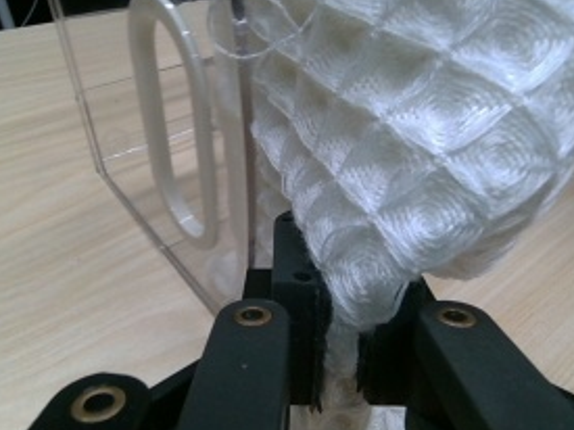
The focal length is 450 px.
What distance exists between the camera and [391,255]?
0.246ft

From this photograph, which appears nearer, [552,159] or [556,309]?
[552,159]

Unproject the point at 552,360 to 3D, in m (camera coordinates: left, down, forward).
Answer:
(-0.101, 0.055, 0.169)

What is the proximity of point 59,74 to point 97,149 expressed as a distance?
0.363 feet

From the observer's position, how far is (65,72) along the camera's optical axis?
33.0cm

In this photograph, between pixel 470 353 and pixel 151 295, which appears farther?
pixel 151 295

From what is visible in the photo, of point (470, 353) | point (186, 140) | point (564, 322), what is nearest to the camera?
point (470, 353)

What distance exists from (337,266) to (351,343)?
0.015m

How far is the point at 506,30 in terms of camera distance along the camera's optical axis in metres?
0.067

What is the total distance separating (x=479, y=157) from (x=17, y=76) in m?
0.345

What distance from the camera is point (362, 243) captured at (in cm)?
7.8

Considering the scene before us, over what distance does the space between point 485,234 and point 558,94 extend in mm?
24

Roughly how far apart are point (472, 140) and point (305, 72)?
3.1cm

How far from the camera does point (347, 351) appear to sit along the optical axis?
0.273ft

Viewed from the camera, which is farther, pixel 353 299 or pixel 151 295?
pixel 151 295

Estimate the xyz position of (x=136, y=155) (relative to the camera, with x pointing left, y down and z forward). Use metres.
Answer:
(0.084, -0.033, 0.255)

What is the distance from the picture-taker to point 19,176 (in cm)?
23.7

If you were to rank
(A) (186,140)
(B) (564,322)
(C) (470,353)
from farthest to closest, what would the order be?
(A) (186,140), (B) (564,322), (C) (470,353)

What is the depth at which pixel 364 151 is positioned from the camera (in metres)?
0.077

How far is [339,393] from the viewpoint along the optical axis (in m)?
0.088

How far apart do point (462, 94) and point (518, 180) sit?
0.016 meters

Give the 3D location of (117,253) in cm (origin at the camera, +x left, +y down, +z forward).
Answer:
(7.5, 1.7, 20.0)

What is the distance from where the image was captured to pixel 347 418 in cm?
9.2
